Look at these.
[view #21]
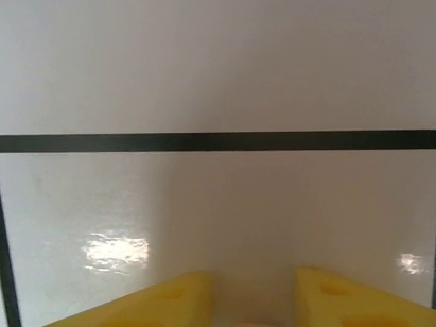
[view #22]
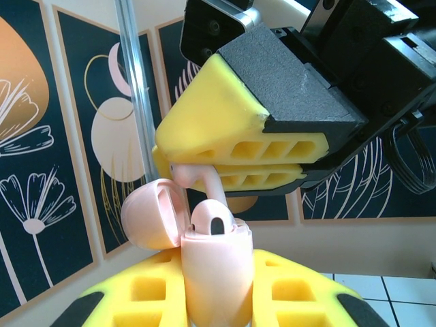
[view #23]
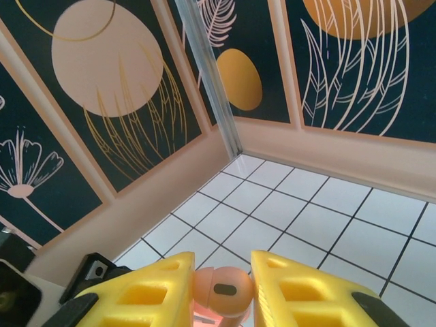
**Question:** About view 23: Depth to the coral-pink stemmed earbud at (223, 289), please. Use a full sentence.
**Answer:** Relative to the camera, the coral-pink stemmed earbud at (223, 289) sits at a depth of 88 mm.

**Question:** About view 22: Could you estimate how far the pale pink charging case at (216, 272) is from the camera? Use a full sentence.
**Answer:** From the lens, the pale pink charging case at (216, 272) is about 66 mm away.

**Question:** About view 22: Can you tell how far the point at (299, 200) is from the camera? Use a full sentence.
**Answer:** In camera coordinates, the point at (299, 200) has a depth of 726 mm.

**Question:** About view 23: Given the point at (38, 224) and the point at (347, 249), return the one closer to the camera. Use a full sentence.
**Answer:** Of the point at (38, 224) and the point at (347, 249), the shallower in depth is the point at (347, 249).

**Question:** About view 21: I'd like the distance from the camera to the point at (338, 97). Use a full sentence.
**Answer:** In camera coordinates, the point at (338, 97) has a depth of 81 mm.

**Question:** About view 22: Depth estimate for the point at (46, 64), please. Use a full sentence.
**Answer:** The distance from the camera to the point at (46, 64) is 596 mm.

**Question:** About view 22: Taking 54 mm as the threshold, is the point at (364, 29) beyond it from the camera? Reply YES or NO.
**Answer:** YES

